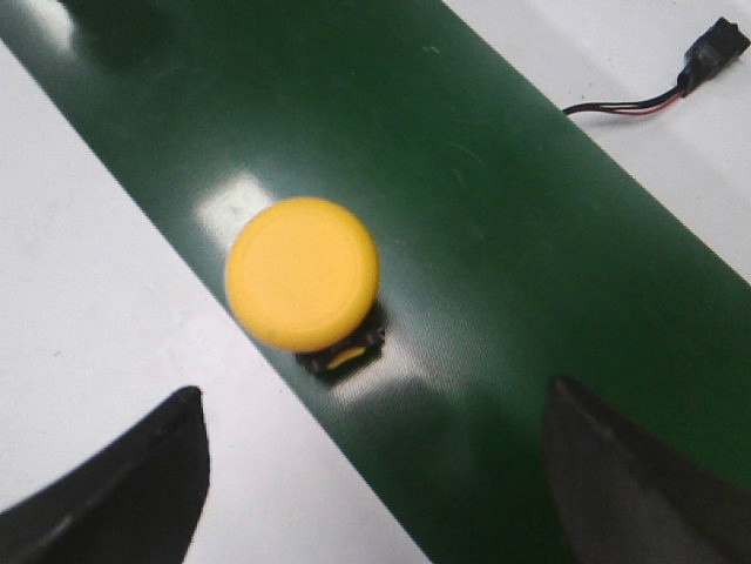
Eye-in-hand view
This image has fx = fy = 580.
What's the approach-axis offset to the yellow button from the fingertips?
A. 10mm
B. 20mm
C. 40mm
D. 77mm
C. 40mm
In the wrist view, how should the gripper be shifted to sit in line with the yellow button?
A. left 21mm and up 17mm
B. right 21mm and up 17mm
A. left 21mm and up 17mm
